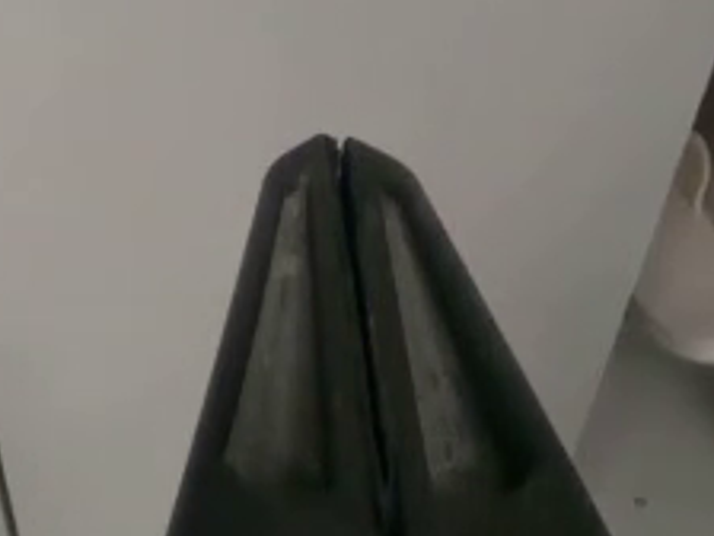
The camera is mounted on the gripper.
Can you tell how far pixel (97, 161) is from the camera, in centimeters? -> Roughly 34.4 cm
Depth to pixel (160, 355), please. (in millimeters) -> Roughly 412 mm
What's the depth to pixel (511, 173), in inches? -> Roughly 15.2 in
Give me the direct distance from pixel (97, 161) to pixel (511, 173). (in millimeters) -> Roughly 150 mm
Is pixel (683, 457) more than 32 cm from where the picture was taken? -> Yep
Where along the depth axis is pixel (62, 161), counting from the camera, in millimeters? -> Roughly 341 mm
